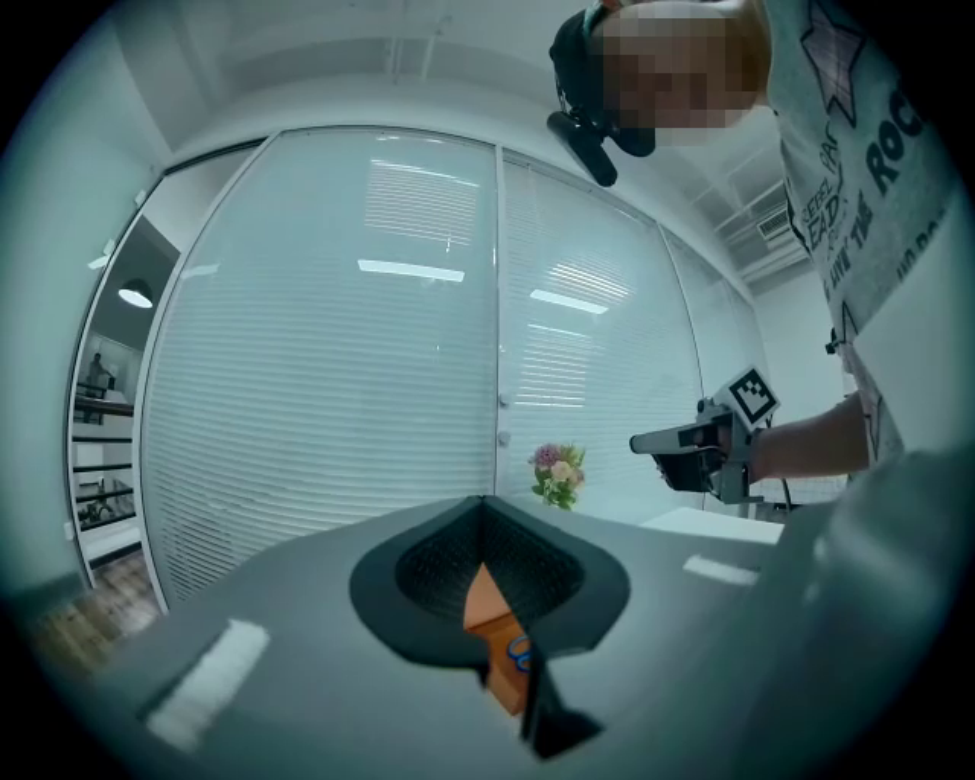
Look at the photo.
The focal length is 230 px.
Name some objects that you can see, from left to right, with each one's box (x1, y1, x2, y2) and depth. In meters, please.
white window blind: [500, 161, 701, 523]; 0.759 m
flower bouquet: [529, 443, 585, 510]; 0.438 m

